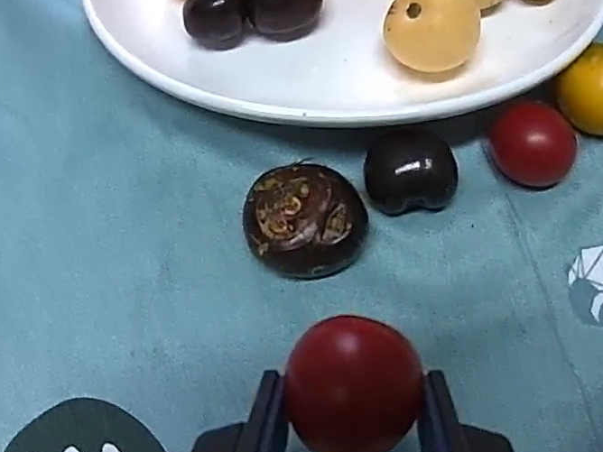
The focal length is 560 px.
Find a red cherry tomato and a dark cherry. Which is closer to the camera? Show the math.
Red cherry tomato: pixel (352, 386), depth: about 10.7 cm
Dark cherry: pixel (411, 170), depth: about 18.6 cm
Depths: 10.7 < 18.6
Closer: red cherry tomato
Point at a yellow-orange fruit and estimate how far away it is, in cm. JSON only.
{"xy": [601, 90], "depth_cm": 19.1}
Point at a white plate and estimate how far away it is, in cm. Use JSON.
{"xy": [340, 87], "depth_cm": 21.4}
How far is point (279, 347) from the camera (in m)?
0.180
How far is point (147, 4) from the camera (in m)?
0.230
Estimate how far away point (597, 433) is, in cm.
16.9
